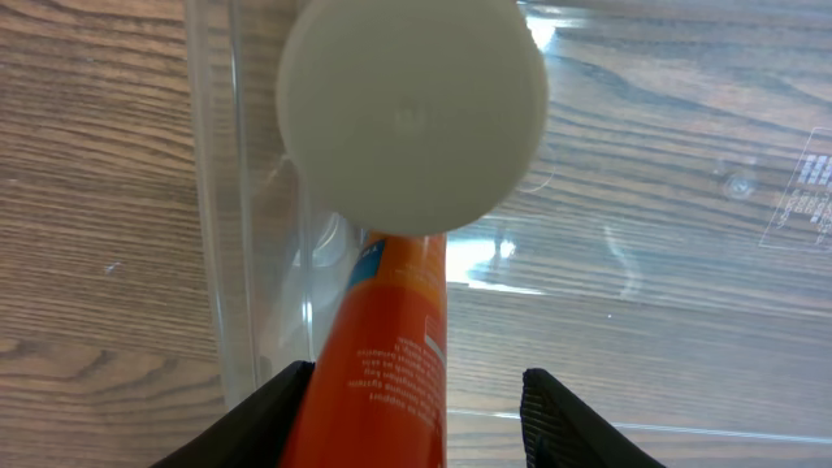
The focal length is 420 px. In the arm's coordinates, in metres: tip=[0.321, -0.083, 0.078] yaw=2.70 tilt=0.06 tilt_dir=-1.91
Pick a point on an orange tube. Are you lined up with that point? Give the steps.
Orange tube: pixel (371, 415)
Where the gripper would land: (417, 236)
Offset right in the picture: about -0.007 m
Offset up in the picture: about 0.015 m, ignoring height (the point only appears below the landing spot because of the viewpoint)
Picture right, in the arm's axes = (cos(yaw), sin(yaw)) = (cos(2.70), sin(2.70)) = (-0.904, 0.427)
Picture up, in the arm's axes = (-sin(yaw), cos(yaw)) = (-0.427, -0.904)
Move = offset right * picture right + offset up * picture up = -0.007 * (-0.904, 0.427) + 0.015 * (-0.427, -0.904) = (0.000, -0.017) m
Target = tip + move = (0.321, -0.083) + (0.000, -0.017) = (0.321, -0.100) m
Length of the move = sqrt(0.000^2 + (-0.017)^2) = 0.017 m
Lined up (within 0.02 m)? 0.017 < 0.02, so yes
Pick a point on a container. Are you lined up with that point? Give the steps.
Container: pixel (640, 277)
Where the gripper would land: (417, 236)
Offset right in the picture: about 0.096 m
Offset up in the picture: about -0.018 m
Picture right, in the arm's axes = (cos(yaw), sin(yaw)) = (cos(2.70), sin(2.70)) = (-0.904, 0.427)
Picture up, in the arm's axes = (-sin(yaw), cos(yaw)) = (-0.427, -0.904)
Move = offset right * picture right + offset up * picture up = 0.096 * (-0.904, 0.427) + (-0.018) * (-0.427, -0.904) = (-0.079, 0.057) m
Target = tip + move = (0.321, -0.083) + (-0.079, 0.057) = (0.242, -0.026) m
Length of the move = sqrt((-0.079)^2 + 0.057^2) = 0.097 m
Lined up (within 0.02 m)? 0.097 >= 0.02, so no
